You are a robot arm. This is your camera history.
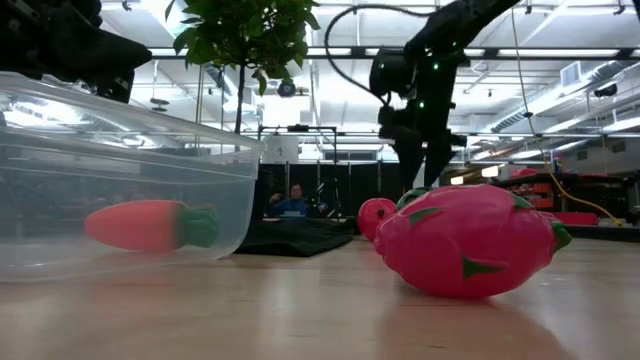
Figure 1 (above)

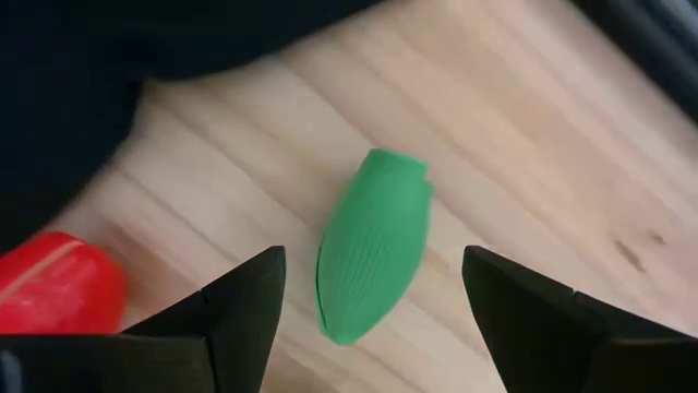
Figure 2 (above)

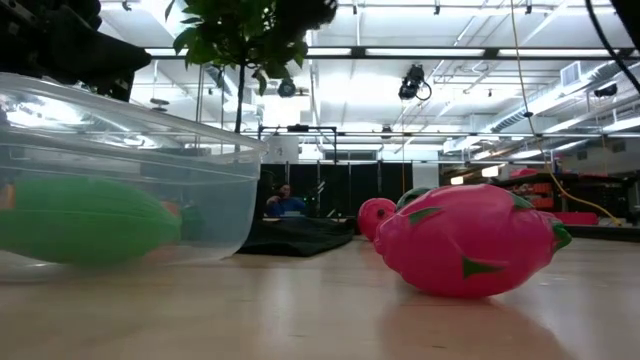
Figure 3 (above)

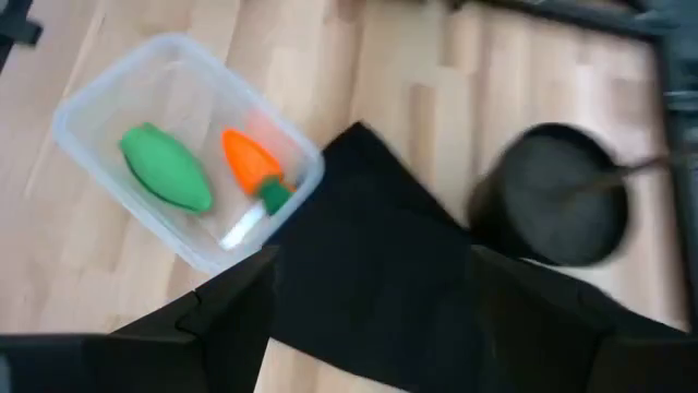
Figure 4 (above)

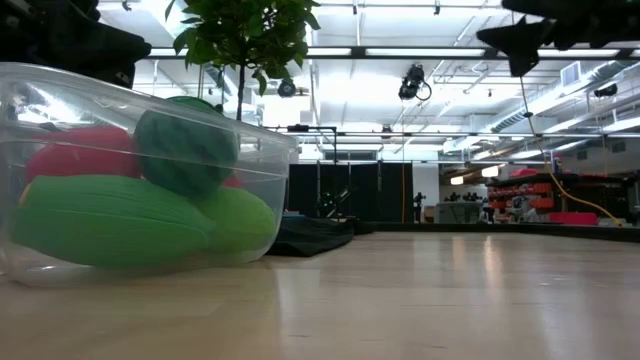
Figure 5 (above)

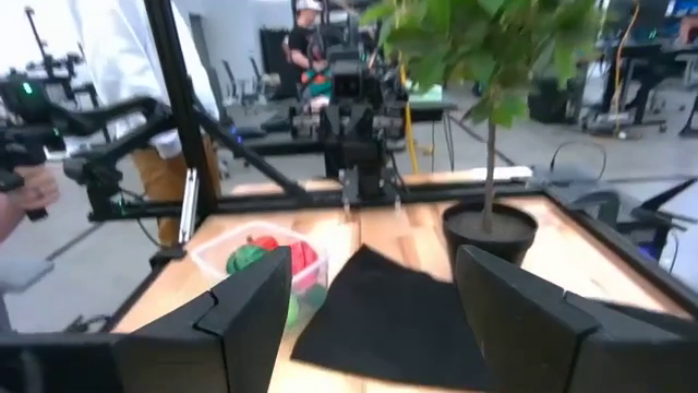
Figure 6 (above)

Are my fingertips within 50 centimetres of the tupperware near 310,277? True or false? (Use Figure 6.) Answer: True
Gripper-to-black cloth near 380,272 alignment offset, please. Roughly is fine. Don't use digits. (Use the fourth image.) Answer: Two centimetres right and twelve centimetres down
